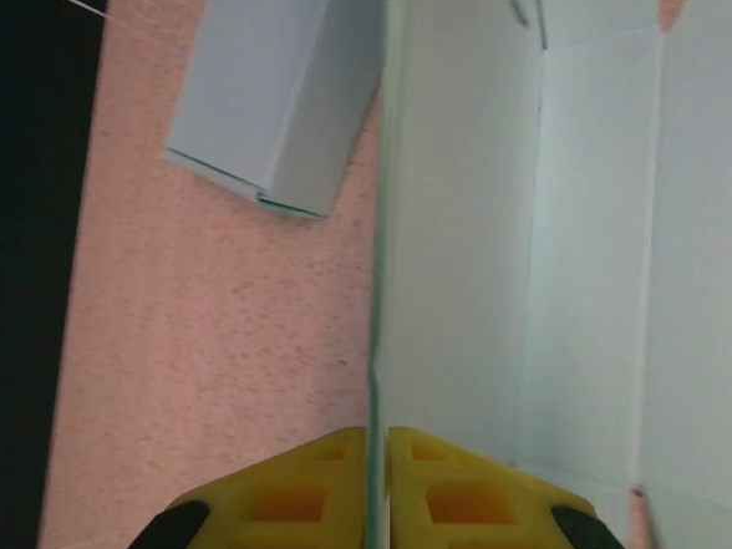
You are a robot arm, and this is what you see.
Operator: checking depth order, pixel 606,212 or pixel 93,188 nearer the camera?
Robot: pixel 606,212
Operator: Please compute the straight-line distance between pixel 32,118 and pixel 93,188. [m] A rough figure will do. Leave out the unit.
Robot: 0.07
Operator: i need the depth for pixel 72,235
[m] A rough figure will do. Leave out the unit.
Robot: 0.45
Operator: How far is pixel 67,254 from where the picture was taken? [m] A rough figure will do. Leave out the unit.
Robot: 0.44
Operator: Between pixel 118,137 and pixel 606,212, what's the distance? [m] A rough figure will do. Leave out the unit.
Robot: 0.40
